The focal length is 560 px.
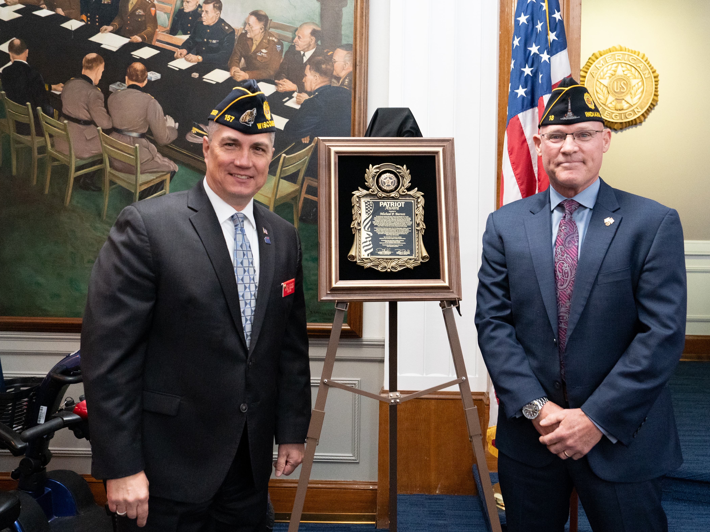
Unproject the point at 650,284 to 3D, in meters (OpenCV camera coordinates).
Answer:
(0.84, 0.05, 1.55)

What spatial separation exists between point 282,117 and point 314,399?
1561mm

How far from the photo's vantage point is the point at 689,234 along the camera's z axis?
5581 millimetres

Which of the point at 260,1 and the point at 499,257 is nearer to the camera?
the point at 499,257

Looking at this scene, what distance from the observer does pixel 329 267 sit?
1.95 m

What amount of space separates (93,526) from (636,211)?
259 centimetres

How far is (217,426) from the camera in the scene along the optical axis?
1576mm

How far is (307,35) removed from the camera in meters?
2.94

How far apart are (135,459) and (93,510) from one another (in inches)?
58.3

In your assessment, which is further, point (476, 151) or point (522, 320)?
point (476, 151)

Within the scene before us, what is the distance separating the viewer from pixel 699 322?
219 inches

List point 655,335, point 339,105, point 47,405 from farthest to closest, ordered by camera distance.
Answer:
point 339,105 > point 47,405 > point 655,335

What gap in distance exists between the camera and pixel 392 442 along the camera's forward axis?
2.10 m

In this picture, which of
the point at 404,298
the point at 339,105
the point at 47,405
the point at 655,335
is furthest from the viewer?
the point at 339,105

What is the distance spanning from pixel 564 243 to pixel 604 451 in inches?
24.0

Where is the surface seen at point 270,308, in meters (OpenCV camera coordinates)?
(-0.25, 0.13, 1.68)

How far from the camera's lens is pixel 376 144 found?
2.01 m

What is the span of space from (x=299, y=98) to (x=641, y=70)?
4.32 m

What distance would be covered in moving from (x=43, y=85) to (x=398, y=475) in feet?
9.13

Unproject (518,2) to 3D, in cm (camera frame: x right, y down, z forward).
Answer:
(78, -125, 263)

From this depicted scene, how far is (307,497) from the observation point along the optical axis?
9.95 feet

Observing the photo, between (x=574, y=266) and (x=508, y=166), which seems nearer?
(x=574, y=266)

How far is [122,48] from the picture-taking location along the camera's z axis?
2.99 metres
